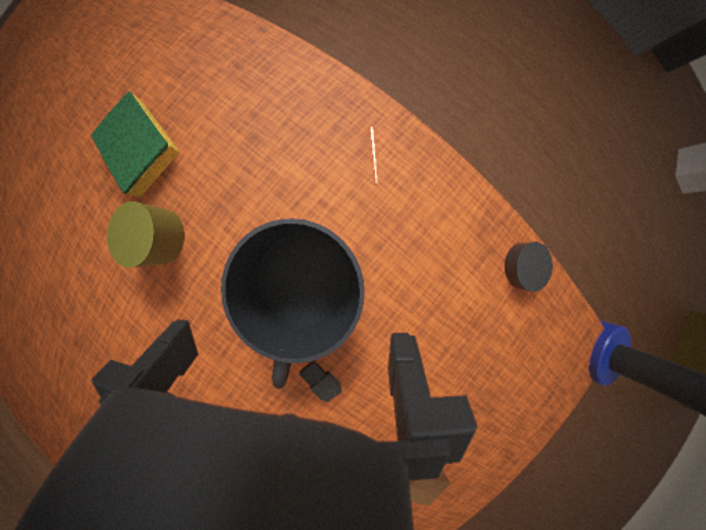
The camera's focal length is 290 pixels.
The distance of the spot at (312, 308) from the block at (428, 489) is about 244 mm.
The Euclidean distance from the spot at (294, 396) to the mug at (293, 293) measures 106 mm.
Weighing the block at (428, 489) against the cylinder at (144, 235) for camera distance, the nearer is the cylinder.
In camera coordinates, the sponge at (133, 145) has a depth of 211 mm.
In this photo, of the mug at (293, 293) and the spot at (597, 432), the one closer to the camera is the mug at (293, 293).
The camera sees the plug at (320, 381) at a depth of 254 mm.
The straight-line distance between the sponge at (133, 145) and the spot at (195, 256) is 131 mm.
